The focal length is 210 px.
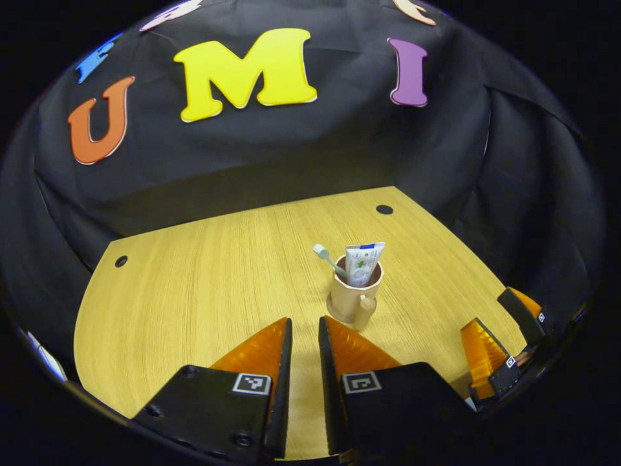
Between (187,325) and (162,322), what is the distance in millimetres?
70

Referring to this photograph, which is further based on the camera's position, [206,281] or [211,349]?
[206,281]

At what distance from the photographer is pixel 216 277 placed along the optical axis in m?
0.403

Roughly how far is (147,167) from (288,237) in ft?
1.296

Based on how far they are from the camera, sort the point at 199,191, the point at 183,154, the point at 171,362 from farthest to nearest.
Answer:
1. the point at 199,191
2. the point at 183,154
3. the point at 171,362

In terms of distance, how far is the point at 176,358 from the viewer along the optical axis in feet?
0.838

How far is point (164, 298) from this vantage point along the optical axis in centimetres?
35.5

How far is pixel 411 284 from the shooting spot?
1.239ft

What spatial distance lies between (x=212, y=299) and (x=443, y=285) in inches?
19.13

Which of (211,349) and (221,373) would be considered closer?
(221,373)

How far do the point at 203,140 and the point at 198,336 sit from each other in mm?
449

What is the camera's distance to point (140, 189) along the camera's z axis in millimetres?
364

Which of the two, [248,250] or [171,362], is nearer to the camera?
[171,362]

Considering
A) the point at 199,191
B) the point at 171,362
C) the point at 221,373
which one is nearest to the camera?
the point at 221,373

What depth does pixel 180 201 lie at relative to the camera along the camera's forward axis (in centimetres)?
43.5

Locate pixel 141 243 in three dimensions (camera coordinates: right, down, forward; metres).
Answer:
(-0.505, 0.030, 0.469)

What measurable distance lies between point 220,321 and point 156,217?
353 millimetres

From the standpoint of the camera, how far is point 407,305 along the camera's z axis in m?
0.341

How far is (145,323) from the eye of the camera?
302 mm

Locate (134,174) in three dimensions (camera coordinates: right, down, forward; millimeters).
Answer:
(-403, -158, 329)

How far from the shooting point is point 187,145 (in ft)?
1.142

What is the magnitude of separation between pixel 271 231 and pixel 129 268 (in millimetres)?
436

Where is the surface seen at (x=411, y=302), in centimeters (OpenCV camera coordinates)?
(19.7, 15.1, 34.6)
